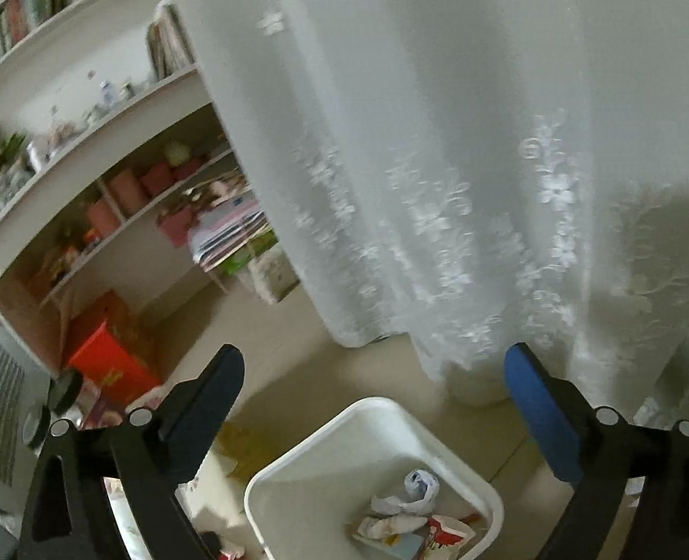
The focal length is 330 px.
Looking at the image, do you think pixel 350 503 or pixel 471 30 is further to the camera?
pixel 350 503

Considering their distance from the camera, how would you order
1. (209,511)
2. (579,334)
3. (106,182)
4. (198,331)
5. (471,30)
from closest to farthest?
(471,30)
(579,334)
(209,511)
(106,182)
(198,331)

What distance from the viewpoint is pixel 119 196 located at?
2.944ft

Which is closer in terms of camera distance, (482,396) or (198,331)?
(482,396)

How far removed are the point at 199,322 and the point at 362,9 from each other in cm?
117.0

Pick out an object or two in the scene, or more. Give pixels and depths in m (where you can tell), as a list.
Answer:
- white lace curtain [484,149]
- red box [108,369]: 0.836 m

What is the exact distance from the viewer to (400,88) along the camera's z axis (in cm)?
23.6

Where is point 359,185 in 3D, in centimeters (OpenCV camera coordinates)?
(1.7, -10.7, 36.6)

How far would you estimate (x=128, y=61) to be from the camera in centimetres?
83.4

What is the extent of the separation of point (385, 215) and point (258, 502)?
1.214ft

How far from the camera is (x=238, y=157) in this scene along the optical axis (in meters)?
0.518

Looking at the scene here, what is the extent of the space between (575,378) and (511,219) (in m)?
0.188

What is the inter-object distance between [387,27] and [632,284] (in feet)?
0.856

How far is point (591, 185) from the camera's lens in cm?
17.1

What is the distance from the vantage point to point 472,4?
171mm

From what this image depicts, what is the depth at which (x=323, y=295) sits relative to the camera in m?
0.653

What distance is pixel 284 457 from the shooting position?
1.154 feet

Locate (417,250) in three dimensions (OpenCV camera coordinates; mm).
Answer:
(76, -31, 341)
